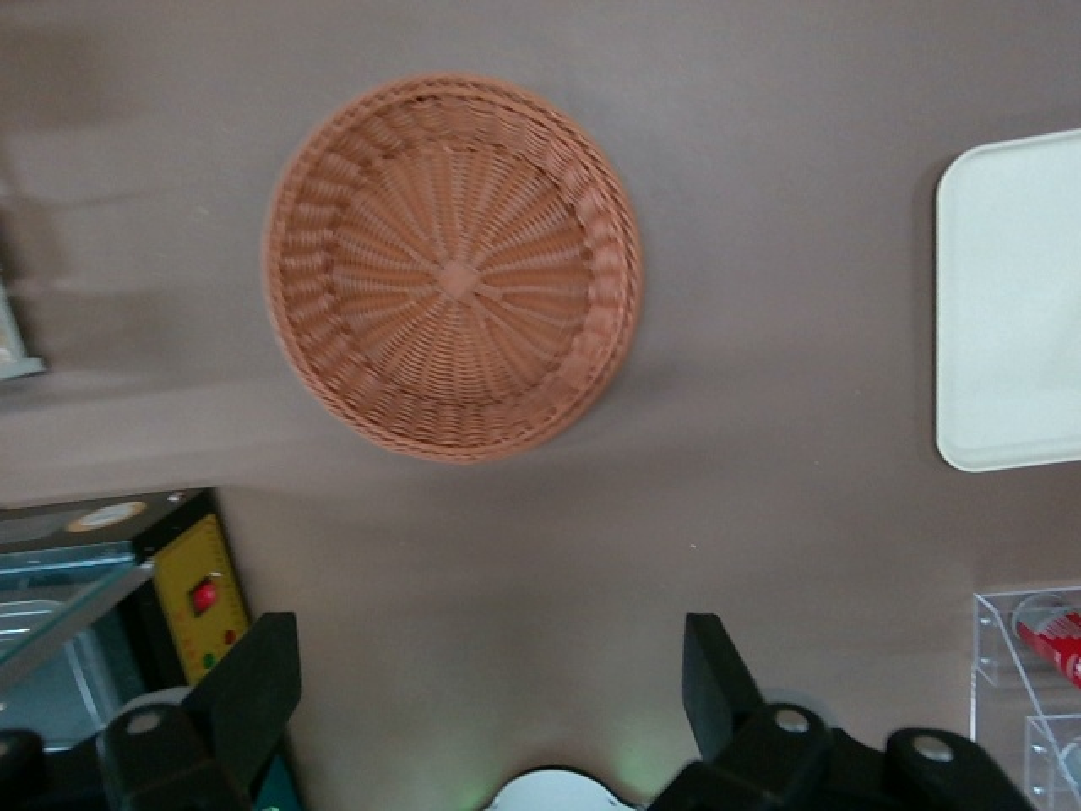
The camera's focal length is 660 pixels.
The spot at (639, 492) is zero centimetres above the work surface.
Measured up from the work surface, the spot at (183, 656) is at eleven centimetres.
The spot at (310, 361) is five centimetres above the work surface.
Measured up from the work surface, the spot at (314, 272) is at three centimetres.
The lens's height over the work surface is fifty-six centimetres.
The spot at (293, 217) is five centimetres above the work surface.
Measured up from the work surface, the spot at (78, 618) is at nineteen centimetres.
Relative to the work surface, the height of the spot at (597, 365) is five centimetres.
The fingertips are forty-two centimetres off the work surface.
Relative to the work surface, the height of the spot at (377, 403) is four centimetres.
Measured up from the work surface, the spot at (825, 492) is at zero centimetres.
